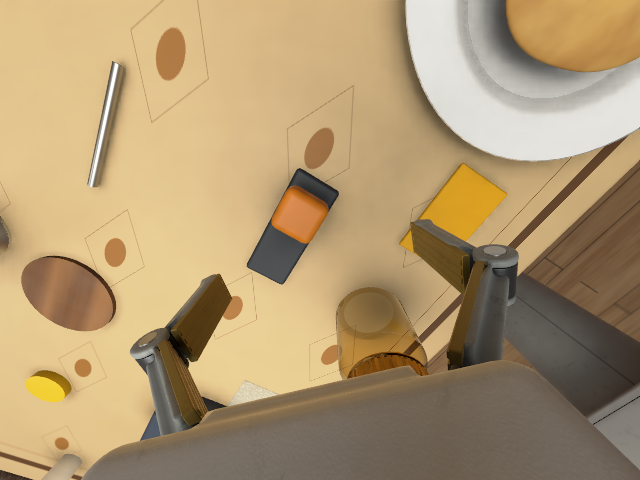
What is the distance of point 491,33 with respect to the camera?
18.2cm

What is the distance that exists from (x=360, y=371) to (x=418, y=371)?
1.76 inches

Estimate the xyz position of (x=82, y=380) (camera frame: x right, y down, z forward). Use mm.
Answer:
(-363, 215, 347)

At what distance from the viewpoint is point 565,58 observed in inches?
6.32

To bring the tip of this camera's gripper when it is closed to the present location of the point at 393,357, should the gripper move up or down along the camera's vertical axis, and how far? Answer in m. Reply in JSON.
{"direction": "down", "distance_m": 0.079}

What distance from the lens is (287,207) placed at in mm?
208

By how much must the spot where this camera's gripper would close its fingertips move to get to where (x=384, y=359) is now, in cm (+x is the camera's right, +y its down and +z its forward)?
(5.4, 8.0, 1.1)

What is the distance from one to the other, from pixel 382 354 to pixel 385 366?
0.040 feet

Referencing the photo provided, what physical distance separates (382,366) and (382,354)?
1.1cm

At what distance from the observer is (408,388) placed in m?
0.045

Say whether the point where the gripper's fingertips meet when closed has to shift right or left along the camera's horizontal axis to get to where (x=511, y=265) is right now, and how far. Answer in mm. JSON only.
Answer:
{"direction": "right", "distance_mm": 85}

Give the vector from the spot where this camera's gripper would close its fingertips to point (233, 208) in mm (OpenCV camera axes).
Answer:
(-91, -50, 72)

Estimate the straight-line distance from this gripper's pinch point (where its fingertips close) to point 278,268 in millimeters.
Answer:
103

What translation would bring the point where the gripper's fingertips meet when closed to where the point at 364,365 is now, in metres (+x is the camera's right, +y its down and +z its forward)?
(0.039, 0.086, 0.014)

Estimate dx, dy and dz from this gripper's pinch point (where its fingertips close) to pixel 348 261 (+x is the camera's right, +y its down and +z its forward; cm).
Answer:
(3.5, 0.8, 9.1)

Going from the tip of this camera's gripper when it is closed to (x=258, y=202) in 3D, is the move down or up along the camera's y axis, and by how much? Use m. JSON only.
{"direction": "up", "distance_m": 0.056}

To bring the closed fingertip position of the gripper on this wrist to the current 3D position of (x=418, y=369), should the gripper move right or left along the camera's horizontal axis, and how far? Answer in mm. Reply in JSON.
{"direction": "right", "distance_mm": 80}

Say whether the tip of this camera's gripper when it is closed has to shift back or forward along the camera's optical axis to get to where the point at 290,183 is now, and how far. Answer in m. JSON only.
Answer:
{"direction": "forward", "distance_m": 0.057}

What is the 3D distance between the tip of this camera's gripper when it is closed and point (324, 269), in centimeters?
9.8

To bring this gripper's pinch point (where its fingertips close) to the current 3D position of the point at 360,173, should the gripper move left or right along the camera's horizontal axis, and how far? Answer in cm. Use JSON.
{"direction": "right", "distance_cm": 4.3}
